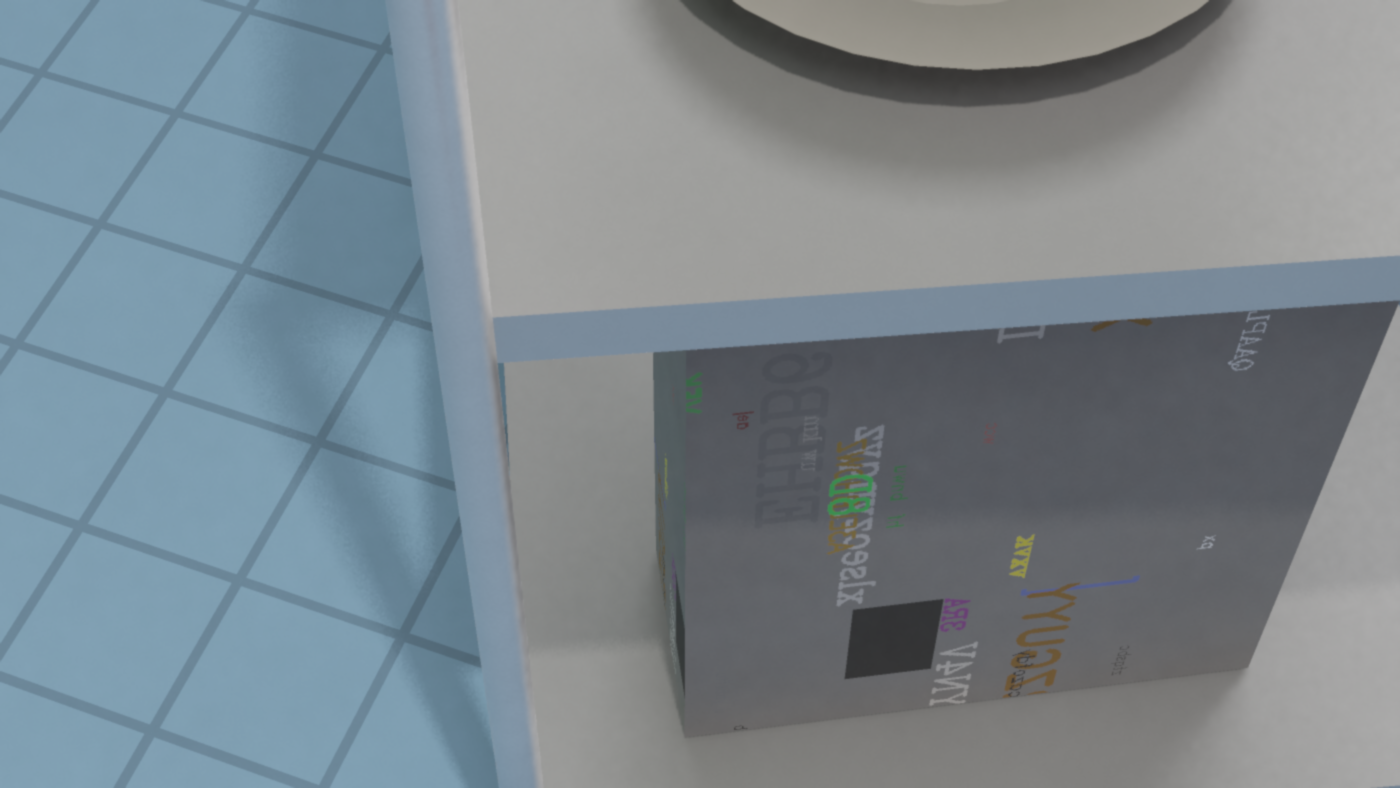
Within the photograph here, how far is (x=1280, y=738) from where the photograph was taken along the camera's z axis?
665mm

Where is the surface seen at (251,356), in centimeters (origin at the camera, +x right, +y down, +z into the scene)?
(-15.0, -1.3, 76.2)

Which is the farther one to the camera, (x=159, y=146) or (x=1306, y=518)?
(x=159, y=146)

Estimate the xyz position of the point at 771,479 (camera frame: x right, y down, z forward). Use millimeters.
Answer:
(18, 21, 559)

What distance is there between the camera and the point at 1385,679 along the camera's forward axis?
2.220 ft

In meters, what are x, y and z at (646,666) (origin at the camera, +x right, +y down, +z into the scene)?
(-0.016, 0.081, 0.678)

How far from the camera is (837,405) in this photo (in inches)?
21.15

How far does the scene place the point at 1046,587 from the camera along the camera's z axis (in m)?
0.622

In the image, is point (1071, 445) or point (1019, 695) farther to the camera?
point (1019, 695)

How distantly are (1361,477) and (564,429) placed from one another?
0.827 ft

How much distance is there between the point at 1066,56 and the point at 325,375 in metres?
0.363

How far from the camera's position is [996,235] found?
0.455 meters

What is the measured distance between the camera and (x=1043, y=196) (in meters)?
0.461

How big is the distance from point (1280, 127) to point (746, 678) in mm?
240

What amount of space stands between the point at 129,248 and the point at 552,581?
209 mm

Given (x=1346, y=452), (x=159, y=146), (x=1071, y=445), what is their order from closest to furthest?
(x=1071, y=445)
(x=1346, y=452)
(x=159, y=146)

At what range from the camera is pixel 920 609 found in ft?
2.040

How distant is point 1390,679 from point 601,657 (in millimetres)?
234

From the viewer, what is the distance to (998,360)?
53.2 centimetres

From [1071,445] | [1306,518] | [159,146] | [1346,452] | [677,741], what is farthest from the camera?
[159,146]

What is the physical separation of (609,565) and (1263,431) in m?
0.215

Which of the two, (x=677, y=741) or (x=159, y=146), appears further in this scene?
(x=159, y=146)

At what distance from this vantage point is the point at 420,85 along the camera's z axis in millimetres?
380
